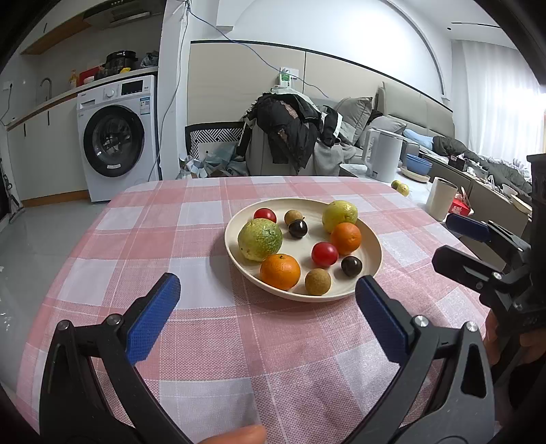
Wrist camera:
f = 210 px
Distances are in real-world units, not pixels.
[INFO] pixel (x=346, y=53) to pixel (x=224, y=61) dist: 119 centimetres
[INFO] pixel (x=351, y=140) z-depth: 133 centimetres
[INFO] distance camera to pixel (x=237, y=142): 174 centimetres
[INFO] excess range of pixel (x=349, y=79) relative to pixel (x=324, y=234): 134 centimetres
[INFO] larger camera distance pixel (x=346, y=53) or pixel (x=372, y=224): Pixel (x=346, y=53)
